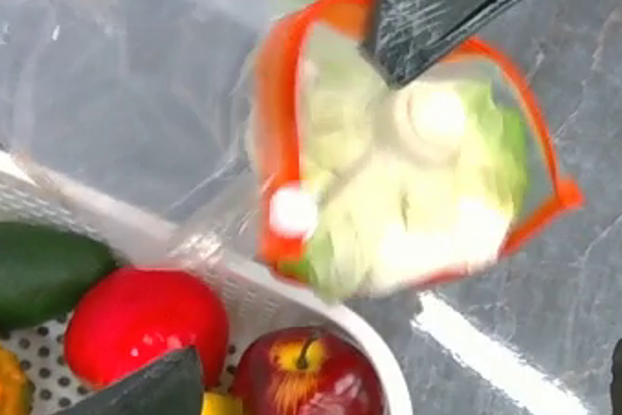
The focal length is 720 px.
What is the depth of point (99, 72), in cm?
44.9
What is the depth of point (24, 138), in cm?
43.4
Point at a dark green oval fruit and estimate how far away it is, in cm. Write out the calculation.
Location: (17, 276)
Endpoints: (12, 223), (12, 327)
Apparent span = 327 - 223 = 104 px
True span ≈ 5.5 cm
Distance = focal length · true span / apparent span = 720 · 5.5 / 104 = 38.1 cm
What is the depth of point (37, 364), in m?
0.409
